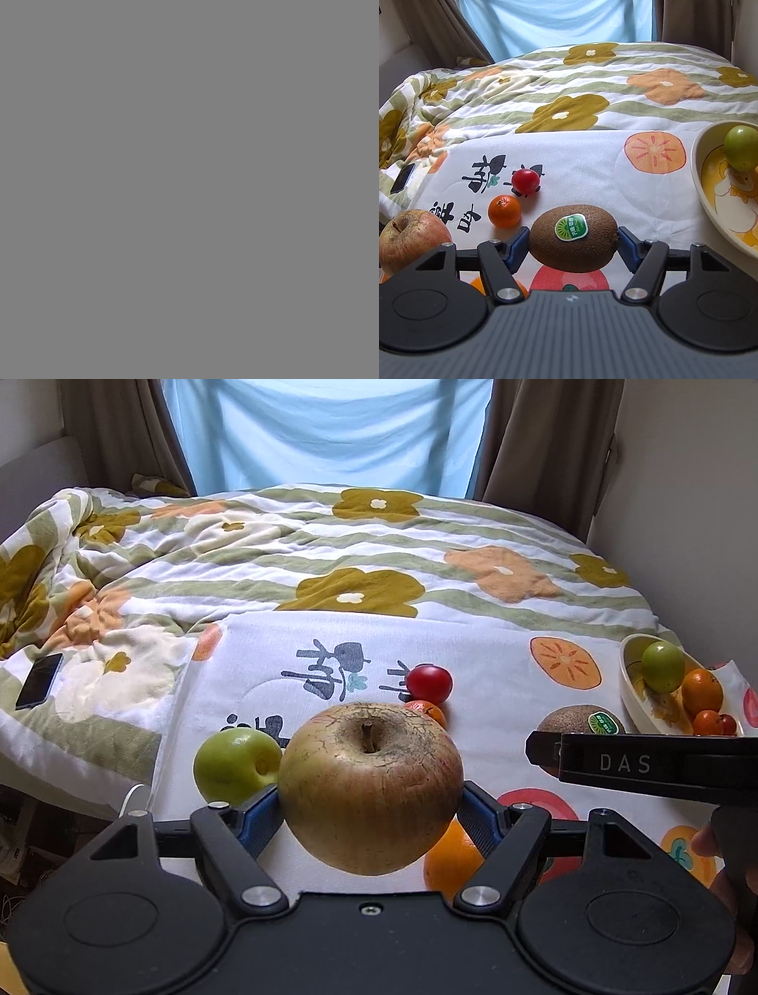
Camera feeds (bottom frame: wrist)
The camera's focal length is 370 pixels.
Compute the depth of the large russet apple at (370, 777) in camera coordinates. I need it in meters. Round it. 0.11 m
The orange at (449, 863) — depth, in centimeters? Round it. 16 cm
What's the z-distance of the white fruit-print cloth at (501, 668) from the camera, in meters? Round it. 0.32 m
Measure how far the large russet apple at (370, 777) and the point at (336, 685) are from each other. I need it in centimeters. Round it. 18 cm
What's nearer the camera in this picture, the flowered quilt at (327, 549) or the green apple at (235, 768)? the green apple
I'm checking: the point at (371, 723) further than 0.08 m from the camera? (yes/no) yes
